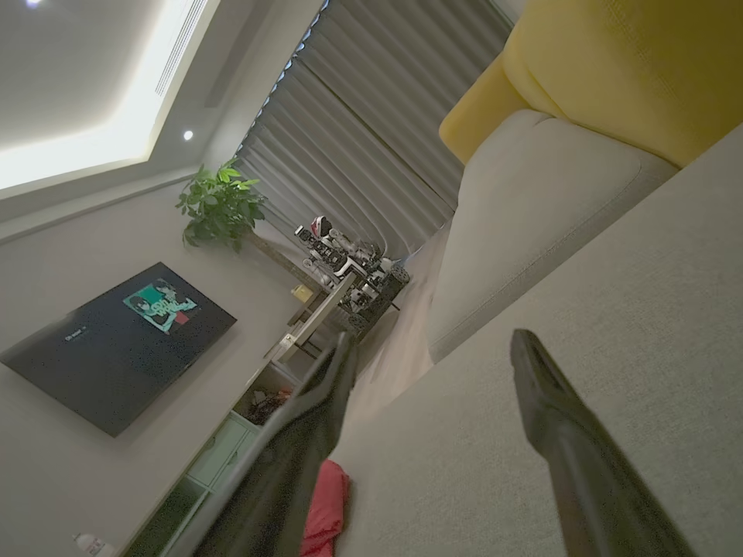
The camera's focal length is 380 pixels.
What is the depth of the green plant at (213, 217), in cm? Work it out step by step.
Physical size ≈ 75.7 cm
Edge pixels: (193, 245), (242, 178)
Size in the image = √((242 - 193)² + (245 - 178)²) = 83 px
Depth = focal length · physical size / size in the image = 380 · 75.7 / 83 = 346.6 cm
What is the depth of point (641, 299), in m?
0.313
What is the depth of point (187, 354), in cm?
265.6
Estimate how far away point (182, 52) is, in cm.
273.5
